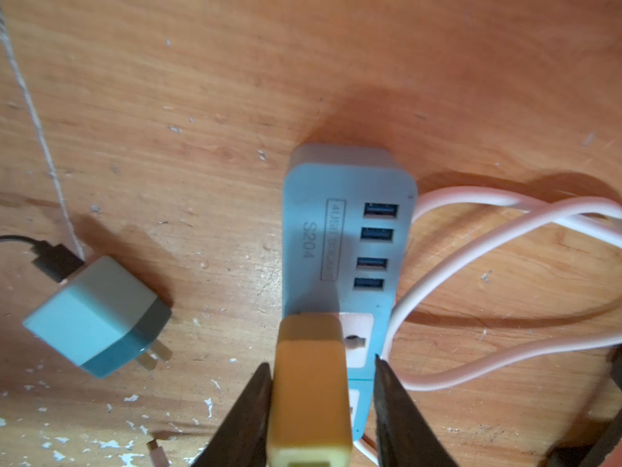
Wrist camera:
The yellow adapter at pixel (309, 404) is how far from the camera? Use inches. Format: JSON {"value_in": 3.2}
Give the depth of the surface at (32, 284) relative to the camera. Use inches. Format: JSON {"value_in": 6.0}
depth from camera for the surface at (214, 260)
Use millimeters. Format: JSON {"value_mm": 144}
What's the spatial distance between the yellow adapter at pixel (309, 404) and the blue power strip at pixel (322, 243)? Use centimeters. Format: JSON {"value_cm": 4.8}
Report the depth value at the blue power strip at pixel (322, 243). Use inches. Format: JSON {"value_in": 3.8}
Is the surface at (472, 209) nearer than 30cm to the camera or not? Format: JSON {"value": true}
